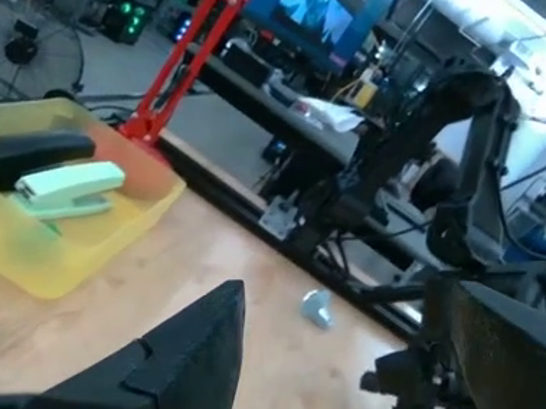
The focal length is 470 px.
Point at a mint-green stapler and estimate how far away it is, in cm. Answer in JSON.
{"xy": [59, 193], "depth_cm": 46.8}
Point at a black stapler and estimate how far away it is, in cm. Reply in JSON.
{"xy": [5, 157], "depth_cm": 44.5}
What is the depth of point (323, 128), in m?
1.170
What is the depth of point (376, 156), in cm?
71.8
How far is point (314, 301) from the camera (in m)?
0.656
